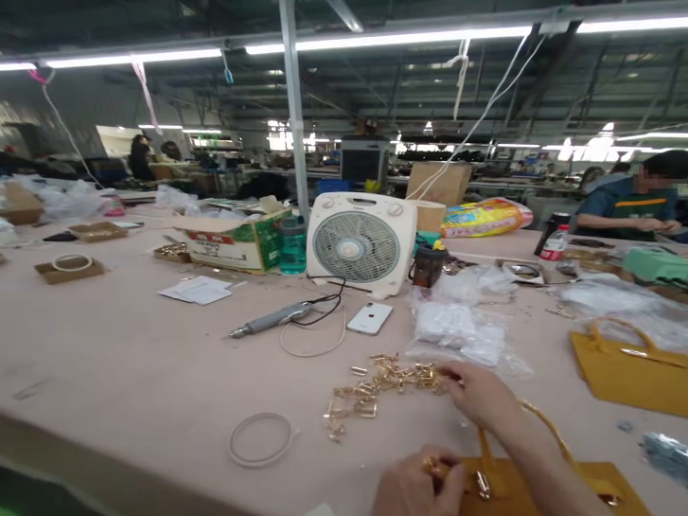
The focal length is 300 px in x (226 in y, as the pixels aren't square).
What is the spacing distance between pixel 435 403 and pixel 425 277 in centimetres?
42.4

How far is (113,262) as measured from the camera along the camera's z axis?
3.605ft

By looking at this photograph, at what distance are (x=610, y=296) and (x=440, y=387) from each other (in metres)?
0.690

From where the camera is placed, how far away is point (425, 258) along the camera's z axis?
2.557 ft

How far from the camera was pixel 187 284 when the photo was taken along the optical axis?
0.907m

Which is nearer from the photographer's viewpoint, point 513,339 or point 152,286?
point 513,339

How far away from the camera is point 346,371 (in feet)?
1.785

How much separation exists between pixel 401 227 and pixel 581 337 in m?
0.538

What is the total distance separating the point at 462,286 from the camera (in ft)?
2.625

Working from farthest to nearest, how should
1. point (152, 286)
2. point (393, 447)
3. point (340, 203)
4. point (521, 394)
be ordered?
point (152, 286) → point (340, 203) → point (521, 394) → point (393, 447)

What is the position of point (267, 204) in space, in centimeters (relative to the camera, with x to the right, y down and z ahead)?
(-23.0, -21.8, 92.7)

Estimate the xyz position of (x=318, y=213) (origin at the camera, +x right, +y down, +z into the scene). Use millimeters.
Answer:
(-71, -170, 858)

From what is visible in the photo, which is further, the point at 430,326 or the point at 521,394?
the point at 430,326

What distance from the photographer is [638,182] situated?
1.870 metres

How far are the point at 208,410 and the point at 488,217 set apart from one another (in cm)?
162.3

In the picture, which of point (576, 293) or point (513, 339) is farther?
point (576, 293)

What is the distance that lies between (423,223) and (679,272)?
0.848 m

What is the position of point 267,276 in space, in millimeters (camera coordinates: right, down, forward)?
(-246, 82, 972)

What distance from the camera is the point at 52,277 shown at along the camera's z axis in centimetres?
95.2

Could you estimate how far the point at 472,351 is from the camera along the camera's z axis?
57.7 centimetres

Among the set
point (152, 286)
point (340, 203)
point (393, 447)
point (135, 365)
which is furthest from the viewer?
point (152, 286)

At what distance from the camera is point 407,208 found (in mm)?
739

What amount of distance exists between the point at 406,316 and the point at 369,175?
456.9 cm
